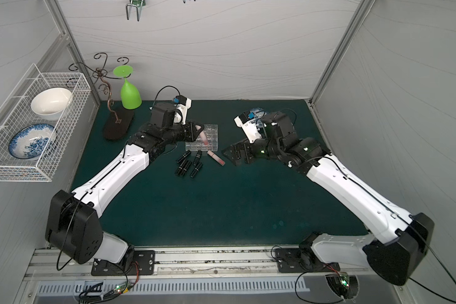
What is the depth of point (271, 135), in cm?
57.9
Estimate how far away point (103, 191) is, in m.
0.458
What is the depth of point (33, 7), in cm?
78.3
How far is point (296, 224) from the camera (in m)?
0.830
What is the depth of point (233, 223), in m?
0.833
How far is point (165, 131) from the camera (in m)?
0.659
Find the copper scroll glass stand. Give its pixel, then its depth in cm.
(117, 126), 111.4 cm
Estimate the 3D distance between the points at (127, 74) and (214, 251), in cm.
71.3
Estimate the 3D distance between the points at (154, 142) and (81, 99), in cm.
35.4
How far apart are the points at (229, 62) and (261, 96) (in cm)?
29.8
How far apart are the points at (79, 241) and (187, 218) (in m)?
0.488
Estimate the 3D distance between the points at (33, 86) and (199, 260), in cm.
79.1
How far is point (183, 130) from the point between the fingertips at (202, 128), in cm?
11.4
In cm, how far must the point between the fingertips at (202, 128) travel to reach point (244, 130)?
17.7
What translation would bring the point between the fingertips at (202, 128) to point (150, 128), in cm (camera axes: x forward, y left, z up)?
-17.1, 14.9, 0.6
